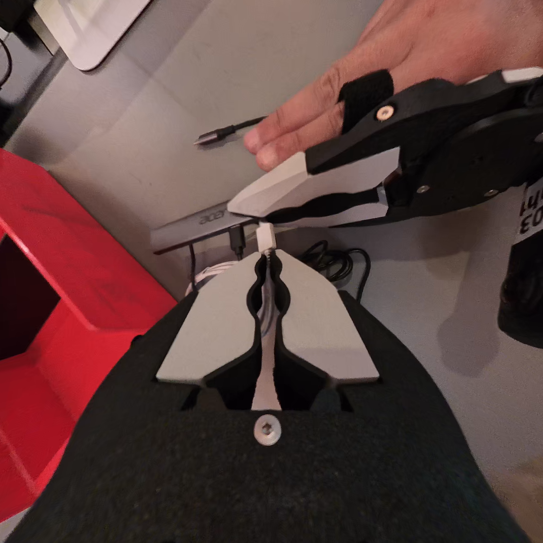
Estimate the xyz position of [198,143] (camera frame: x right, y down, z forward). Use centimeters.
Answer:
(-7.3, -12.7, 22.6)

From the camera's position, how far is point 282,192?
12.6cm

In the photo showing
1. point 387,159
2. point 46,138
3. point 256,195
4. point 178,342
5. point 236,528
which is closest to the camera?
point 236,528

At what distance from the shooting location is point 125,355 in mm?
68

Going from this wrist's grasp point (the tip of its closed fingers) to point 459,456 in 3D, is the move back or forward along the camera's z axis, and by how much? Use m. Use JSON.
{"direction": "back", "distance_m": 0.095}

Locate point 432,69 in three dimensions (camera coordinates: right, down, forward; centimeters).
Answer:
(6.8, -8.4, 9.5)

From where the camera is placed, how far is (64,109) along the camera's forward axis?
10.83 inches

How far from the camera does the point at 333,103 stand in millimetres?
119

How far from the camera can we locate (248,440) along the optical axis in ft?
0.156

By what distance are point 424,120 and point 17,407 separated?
40.1 cm

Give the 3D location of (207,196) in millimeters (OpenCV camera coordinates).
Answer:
(-63, -73, 223)

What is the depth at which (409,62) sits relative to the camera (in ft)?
0.324

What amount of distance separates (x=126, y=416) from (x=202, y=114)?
10.23 inches

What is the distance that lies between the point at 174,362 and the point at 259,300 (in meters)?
0.044

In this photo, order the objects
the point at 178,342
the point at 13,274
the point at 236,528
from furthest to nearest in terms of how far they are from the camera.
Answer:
the point at 13,274
the point at 178,342
the point at 236,528

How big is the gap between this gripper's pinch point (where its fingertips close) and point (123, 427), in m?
0.107

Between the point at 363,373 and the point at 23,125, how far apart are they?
46.6cm

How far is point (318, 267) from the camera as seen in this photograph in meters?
0.192

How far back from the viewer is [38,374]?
26.6cm

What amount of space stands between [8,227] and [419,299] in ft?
0.934

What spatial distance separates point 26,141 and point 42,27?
0.144 metres

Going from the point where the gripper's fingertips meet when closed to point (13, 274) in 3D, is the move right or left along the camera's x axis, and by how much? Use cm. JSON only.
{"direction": "left", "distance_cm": 23.1}

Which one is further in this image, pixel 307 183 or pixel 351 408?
pixel 307 183

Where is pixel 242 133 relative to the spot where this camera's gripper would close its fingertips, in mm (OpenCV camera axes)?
(-26, -120, 72)

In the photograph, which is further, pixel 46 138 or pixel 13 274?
pixel 46 138

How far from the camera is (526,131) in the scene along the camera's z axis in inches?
3.46

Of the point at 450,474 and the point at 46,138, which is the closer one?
the point at 450,474
